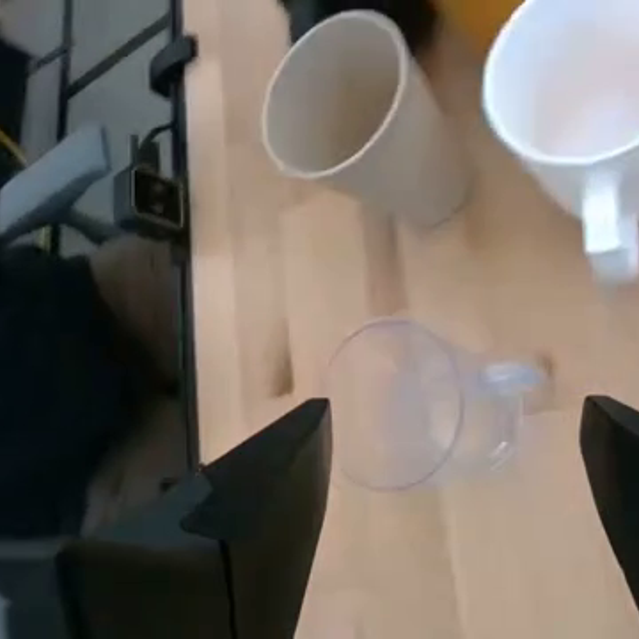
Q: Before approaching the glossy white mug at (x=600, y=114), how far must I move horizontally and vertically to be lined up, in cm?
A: right 7; up 5
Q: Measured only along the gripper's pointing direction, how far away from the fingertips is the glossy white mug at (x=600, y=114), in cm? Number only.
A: 15
